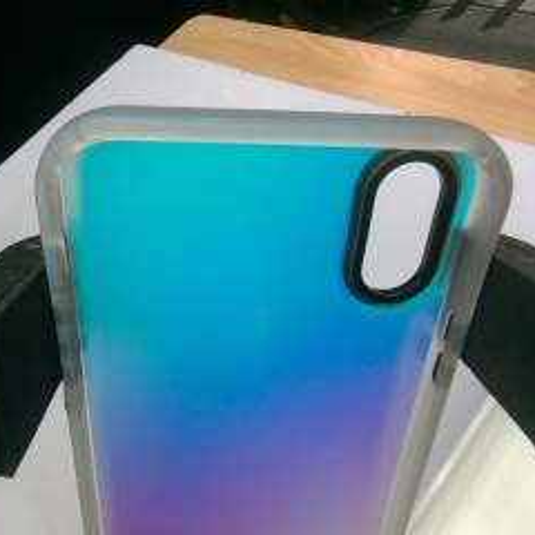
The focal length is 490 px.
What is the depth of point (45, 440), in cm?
35.7
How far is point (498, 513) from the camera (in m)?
0.237
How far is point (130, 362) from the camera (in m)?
0.092
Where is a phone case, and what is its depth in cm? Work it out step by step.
Pixel: (235, 335)
Endpoints: (59, 321), (469, 321)
Size in pixels = 469 − 59 = 410 px
Physical size ≈ 7.5 cm
Distance = focal length × physical size / size in pixels = 490 × 7.5 / 410 = 9.0 cm
